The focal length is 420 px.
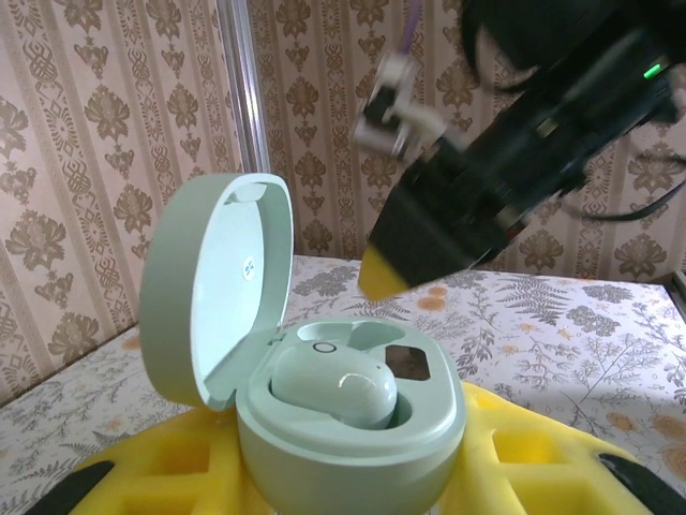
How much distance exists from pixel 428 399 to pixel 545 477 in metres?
0.019

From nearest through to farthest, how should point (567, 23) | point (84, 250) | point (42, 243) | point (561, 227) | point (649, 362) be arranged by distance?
point (567, 23), point (649, 362), point (42, 243), point (84, 250), point (561, 227)

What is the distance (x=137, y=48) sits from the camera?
0.603m

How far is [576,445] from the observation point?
6.4cm

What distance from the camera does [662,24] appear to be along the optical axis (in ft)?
0.679

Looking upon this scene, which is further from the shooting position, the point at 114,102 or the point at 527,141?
the point at 114,102

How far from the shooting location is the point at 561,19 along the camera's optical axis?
0.200 m

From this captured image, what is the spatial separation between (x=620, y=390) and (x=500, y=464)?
434 mm

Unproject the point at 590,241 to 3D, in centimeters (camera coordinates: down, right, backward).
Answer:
(-2.6, 38.7, -65.9)

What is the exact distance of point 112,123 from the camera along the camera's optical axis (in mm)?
576

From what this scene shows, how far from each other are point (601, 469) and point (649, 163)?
2.247 feet

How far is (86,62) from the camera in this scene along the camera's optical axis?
0.537 m

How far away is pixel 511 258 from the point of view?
0.719 metres

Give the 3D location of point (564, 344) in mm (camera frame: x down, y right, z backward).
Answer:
(101, 253, -481)

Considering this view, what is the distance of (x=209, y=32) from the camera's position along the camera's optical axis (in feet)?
2.384

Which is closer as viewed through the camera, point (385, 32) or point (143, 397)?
point (143, 397)

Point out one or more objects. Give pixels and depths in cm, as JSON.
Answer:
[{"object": "earbud", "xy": [338, 388], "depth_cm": 6.4}, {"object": "charging case", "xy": [354, 440], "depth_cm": 5.7}]

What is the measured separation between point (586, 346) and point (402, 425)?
0.500 metres
